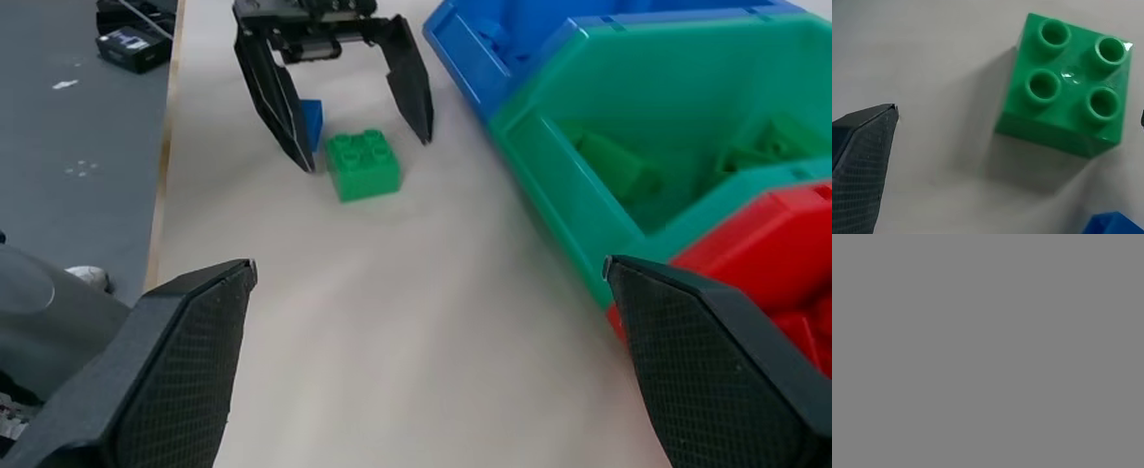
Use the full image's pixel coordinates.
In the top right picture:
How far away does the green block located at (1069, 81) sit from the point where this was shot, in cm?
approx. 10.2 centimetres

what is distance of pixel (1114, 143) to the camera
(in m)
approx. 0.099 metres

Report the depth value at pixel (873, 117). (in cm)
approx. 8.4 centimetres

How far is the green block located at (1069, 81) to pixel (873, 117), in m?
approx. 0.053 metres

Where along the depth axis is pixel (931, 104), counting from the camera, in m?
approx. 0.116 metres

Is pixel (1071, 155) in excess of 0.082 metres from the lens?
yes

